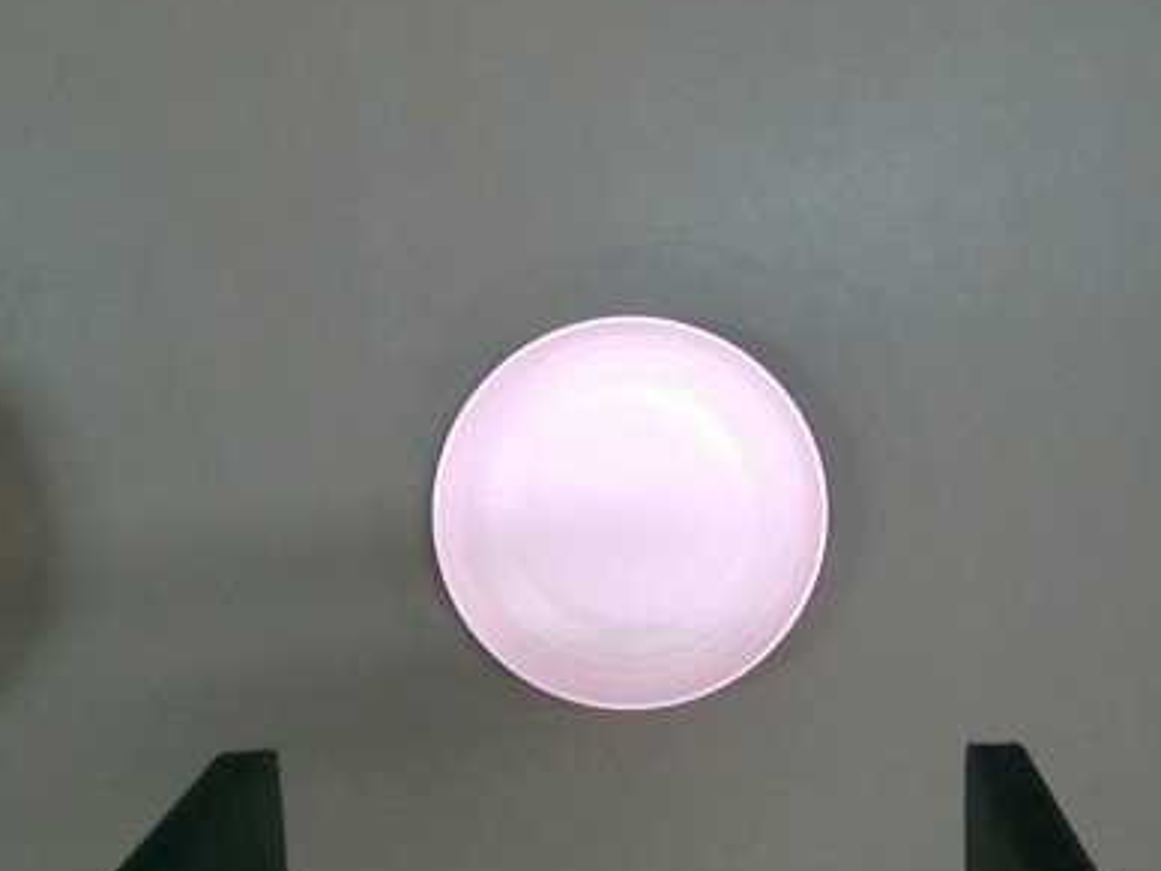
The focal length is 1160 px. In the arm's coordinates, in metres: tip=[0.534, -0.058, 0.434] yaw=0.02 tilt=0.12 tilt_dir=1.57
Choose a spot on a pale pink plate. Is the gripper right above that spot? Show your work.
Pale pink plate: pixel (629, 483)
Spot straight below the gripper: (672, 463)
Gap right in the image ≈ -0.022 m
Gap up in the image ≈ -0.010 m
Image right, in the arm's axes = (cos(yaw), sin(yaw)) = (cos(0.02), sin(0.02)) = (1.000, 0.020)
Image up, in the arm's axes = (-sin(yaw), cos(yaw)) = (-0.020, 1.000)
Move = gap right × image right + gap up × image up = -0.022 × (1.000, 0.020) + (-0.010) × (-0.020, 1.000) = (-0.022, -0.010) m
New position = tip + move = (0.534, -0.058) + (-0.022, -0.010) = (0.512, -0.068) m
Length of the move = √((-0.022)² + (-0.010)²) = 0.024 m
Lined up (within 0.02 m)? 0.024 ≥ 0.02, so no
